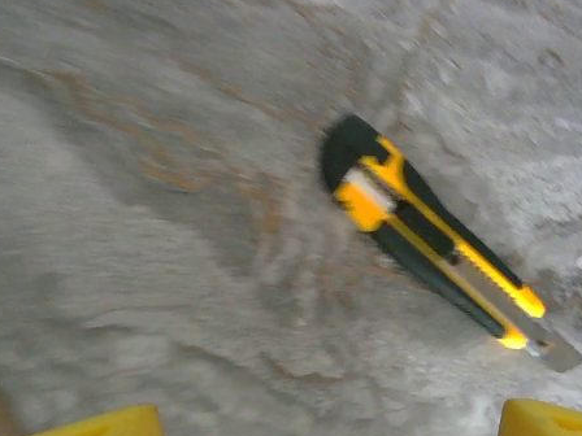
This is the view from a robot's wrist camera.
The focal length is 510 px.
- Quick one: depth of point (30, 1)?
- 237 mm
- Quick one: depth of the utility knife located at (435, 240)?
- 239 mm
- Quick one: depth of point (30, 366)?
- 225 mm
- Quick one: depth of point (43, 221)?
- 231 mm
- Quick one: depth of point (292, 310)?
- 243 mm
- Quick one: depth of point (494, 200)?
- 262 mm
